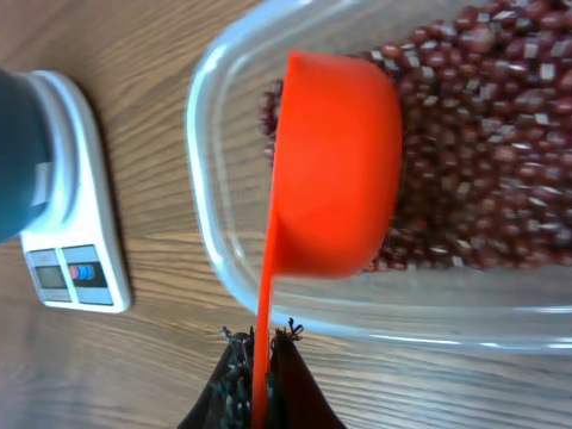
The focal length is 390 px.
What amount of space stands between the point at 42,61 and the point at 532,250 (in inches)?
16.97

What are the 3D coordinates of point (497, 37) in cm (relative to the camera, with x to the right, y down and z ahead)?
(7.0, -5.9, 13.0)

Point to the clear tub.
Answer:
[465, 303]

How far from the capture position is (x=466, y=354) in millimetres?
181

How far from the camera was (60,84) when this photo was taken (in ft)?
1.017

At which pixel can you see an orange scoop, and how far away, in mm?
(334,168), 101 mm

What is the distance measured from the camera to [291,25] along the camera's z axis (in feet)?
0.448

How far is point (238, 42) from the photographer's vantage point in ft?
0.466

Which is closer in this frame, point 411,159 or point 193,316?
point 411,159

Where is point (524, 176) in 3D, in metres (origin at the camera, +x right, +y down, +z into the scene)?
(0.082, -0.013, 0.135)

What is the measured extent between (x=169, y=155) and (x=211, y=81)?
0.456 ft

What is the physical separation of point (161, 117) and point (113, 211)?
101 mm

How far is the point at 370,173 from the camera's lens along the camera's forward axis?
10.4 cm

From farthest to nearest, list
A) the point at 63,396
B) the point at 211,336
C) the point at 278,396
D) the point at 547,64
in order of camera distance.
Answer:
the point at 63,396 > the point at 211,336 > the point at 547,64 > the point at 278,396

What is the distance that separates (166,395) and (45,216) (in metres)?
0.181

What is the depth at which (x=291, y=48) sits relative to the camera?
0.148m

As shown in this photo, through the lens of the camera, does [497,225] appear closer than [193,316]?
Yes

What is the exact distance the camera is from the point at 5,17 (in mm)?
404

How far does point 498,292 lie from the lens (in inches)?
5.53
